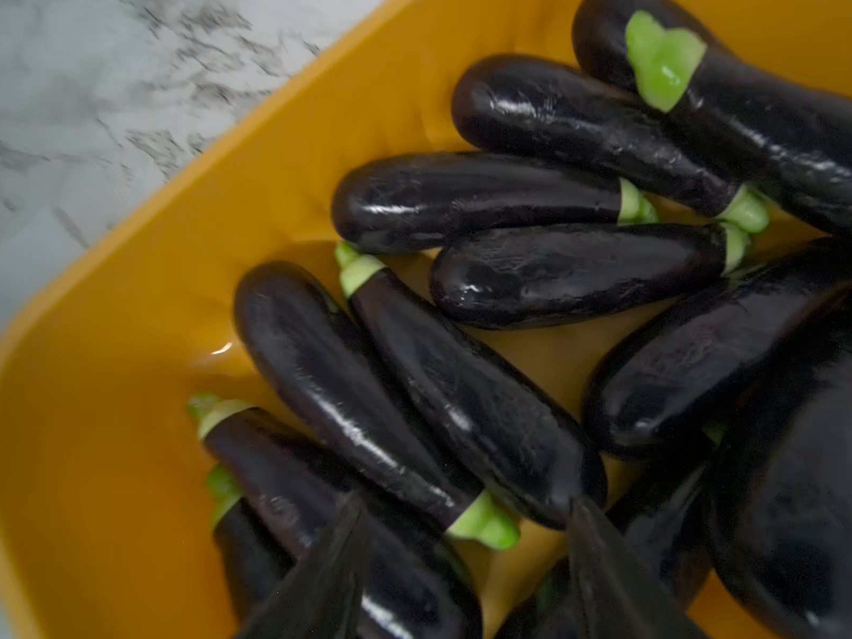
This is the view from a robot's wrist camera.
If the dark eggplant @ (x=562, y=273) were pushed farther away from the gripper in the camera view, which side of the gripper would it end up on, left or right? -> right
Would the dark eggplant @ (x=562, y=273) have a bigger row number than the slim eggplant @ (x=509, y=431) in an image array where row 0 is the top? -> no
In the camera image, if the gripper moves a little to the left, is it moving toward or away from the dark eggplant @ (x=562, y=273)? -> away from
